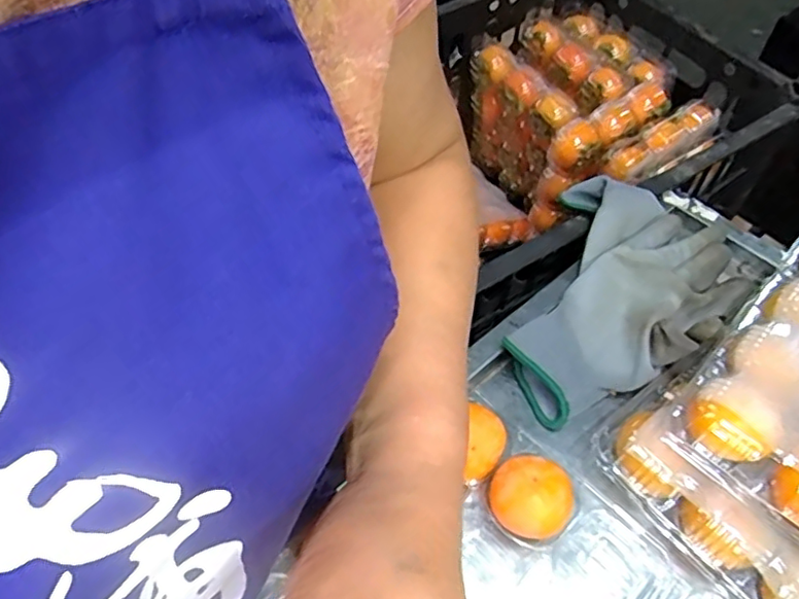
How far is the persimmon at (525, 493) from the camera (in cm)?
38.3
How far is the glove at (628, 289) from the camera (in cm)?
47.1
